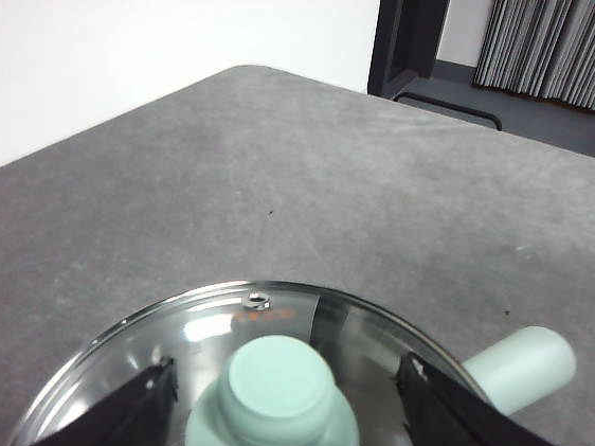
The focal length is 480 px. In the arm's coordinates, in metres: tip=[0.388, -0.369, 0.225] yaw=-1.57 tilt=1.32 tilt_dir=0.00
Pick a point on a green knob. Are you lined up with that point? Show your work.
Green knob: pixel (273, 418)
Going straight down, the gripper lands at: (293, 375)
Gap right in the picture ≈ -0.005 m
Gap up in the picture ≈ -0.011 m
Picture right, in the arm's axes = (cos(yaw), sin(yaw)) = (cos(-1.57), sin(-1.57)) = (0.001, -1.000)
Picture up, in the arm's axes = (-sin(yaw), cos(yaw)) = (1.000, 0.001)
Move = gap right × picture right + gap up × picture up = -0.005 × (0.001, -1.000) + (-0.011) × (1.000, 0.001) = (-0.011, 0.005) m
Target = tip + move = (0.388, -0.369) + (-0.011, 0.005) = (0.377, -0.364) m
Distance to move = √((-0.011)² + 0.005²) = 0.012 m
Lined up (within 0.02 m)? 0.012 < 0.02, so yes
